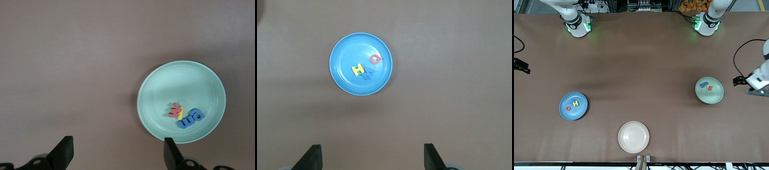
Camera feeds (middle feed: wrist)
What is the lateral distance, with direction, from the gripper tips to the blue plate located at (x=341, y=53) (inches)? 4.9 in left
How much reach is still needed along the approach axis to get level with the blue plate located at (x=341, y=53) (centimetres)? 40.9 cm
